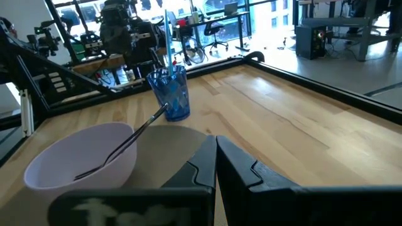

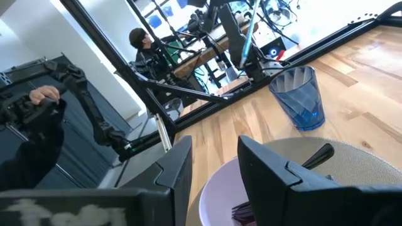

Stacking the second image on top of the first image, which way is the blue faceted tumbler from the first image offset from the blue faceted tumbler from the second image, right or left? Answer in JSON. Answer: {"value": "left"}
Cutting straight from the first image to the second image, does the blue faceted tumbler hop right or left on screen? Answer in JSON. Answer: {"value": "right"}
